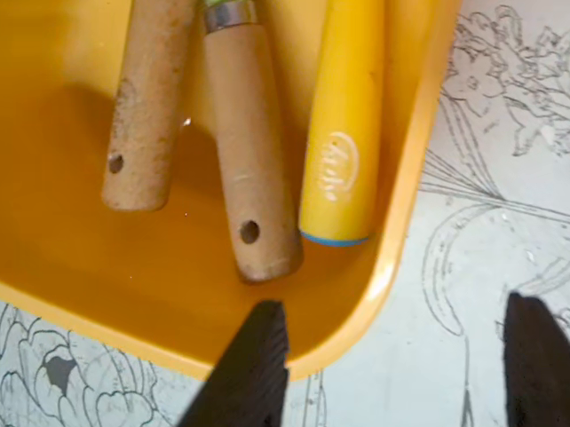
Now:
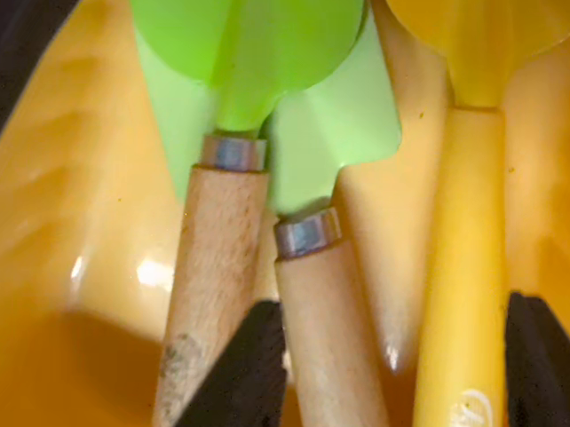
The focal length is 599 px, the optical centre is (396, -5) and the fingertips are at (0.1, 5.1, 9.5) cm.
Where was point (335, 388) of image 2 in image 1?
[235, 126]
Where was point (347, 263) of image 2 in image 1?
[257, 39]
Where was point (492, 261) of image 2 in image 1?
[366, 37]
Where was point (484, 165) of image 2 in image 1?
out of view
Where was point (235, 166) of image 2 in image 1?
out of view
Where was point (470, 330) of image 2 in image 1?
[342, 88]
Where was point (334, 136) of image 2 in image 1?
out of view
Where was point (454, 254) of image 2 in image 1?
[332, 28]
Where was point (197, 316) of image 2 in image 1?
[134, 65]
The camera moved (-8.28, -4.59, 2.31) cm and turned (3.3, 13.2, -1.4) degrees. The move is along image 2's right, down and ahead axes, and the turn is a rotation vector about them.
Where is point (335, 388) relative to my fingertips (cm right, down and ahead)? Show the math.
Match in image 1: (235, 126)
Lens distortion: small
Corrected for the turn = (235, 126) rotated by (-3.3, -13.2, 1.4) degrees = (66, 171)
Shift in x = 66 - 335 = -269 px
Pixels from centre = 66 - 396 = -330 px
Depth = (focal length × move right - pixels from centre × move ahead) / shift = (599 × (-8.28) - (-330) × 2.31) / (-269) = (-4959.72 - (-762.3)) / (-269) = -4197.42 / (-269) = 15.6 cm
Right of the camera ≈ -1.6 cm
Down from the camera ≈ 9.6 cm
From the fingertips = (right, down, depth) - fingertips = (-1.6, 9.6, 15.6) - (0.1, 5.1, 9.5) = (-1.7, 4.5, 6.1) cm
If I closed now, would that point be between the fingertips? no
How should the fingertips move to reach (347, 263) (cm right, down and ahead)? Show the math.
Match in image 1: (257, 39)
Lens distortion: small
Corrected for the turn = (257, 39) rotated by (-3.3, -13.2, 1.4) degrees = (97, 74)
Shift in x = 97 - 347 = -250 px
Pixels from centre = 97 - 396 = -299 px
Depth = (focal length × move right - pixels from centre × move ahead) / shift = (599 × (-8.28) - (-299) × 2.31) / (-250) = (-4959.72 - (-690.69)) / (-250) = -4269.03 / (-250) = 17.1 cm
Right of the camera ≈ -1.4 cm
Down from the camera ≈ 7.1 cm
From the fingertips = (right, down, depth) - fingertips = (-1.4, 7.1, 17.1) - (0.1, 5.1, 9.5) = (-1.5, 2.0, 7.6) cm
If I closed now, would that point be between the fingertips? no
